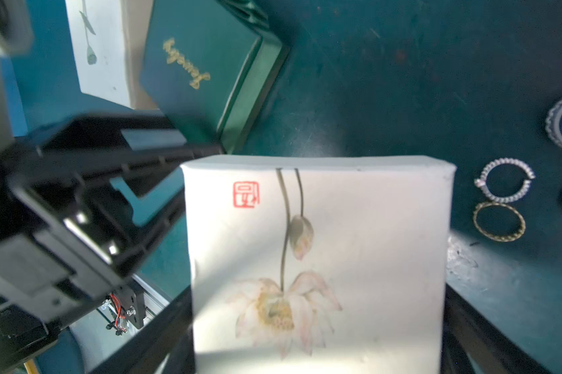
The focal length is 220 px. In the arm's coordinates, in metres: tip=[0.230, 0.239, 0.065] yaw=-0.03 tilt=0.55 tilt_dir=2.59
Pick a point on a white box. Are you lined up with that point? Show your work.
White box: at (350, 312)
Spot straight below the gripper: (322, 297)
Gap right in the image ≈ 0.017 m
Gap up in the image ≈ 0.014 m, after correcting for the viewing angle (in raw pixels, the point is below the landing spot)
Image right, in the arm's axes = (cos(yaw), sin(yaw)) = (cos(-0.03), sin(-0.03)) = (1.000, -0.030)
Image up, in the arm's axes = (-sin(yaw), cos(yaw)) = (0.030, 1.000)
Move = gap right * image right + gap up * image up = 0.017 * (1.000, -0.030) + 0.014 * (0.030, 1.000) = (0.017, 0.013) m
Target = tip + move = (0.230, 0.239) + (0.017, 0.013) = (0.247, 0.252) m
Distance to move = sqrt(0.017^2 + 0.013^2) = 0.021 m
Lined up (within 0.02 m)? 0.021 >= 0.02, so no
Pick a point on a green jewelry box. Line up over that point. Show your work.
Green jewelry box: at (215, 54)
Spot straight below the gripper: (322, 297)
Gap right in the image ≈ -0.078 m
Gap up in the image ≈ 0.102 m
Image right, in the arm's axes = (cos(yaw), sin(yaw)) = (cos(-0.03), sin(-0.03)) = (1.000, -0.030)
Image up, in the arm's axes = (-sin(yaw), cos(yaw)) = (0.030, 1.000)
Move = gap right * image right + gap up * image up = -0.078 * (1.000, -0.030) + 0.102 * (0.030, 1.000) = (-0.075, 0.104) m
Target = tip + move = (0.230, 0.239) + (-0.075, 0.104) = (0.155, 0.343) m
Distance to move = sqrt((-0.075)^2 + 0.104^2) = 0.128 m
Lined up already (within 0.02 m)? 0.128 >= 0.02, so no
